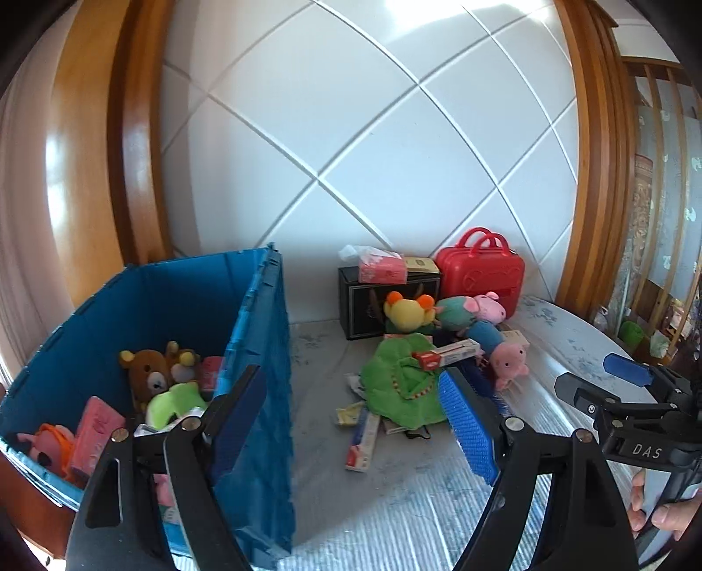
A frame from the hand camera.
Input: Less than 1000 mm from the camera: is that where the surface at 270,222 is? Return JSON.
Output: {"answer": true}
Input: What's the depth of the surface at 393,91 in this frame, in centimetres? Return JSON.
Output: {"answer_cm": 56.8}
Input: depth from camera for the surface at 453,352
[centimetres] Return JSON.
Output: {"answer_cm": 51.1}
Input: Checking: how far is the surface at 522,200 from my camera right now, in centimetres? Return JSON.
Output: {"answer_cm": 76.9}
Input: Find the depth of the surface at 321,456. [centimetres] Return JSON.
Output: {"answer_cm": 42.6}
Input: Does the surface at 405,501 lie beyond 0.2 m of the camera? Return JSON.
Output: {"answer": true}
